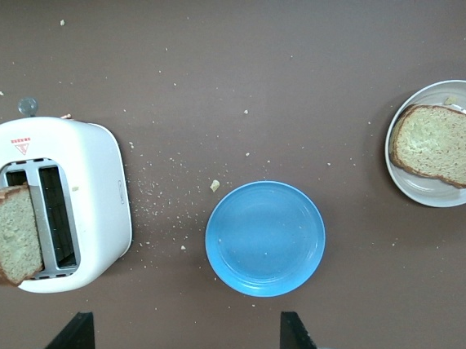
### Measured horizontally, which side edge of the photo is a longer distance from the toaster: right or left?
right

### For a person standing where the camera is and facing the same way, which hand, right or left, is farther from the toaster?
right

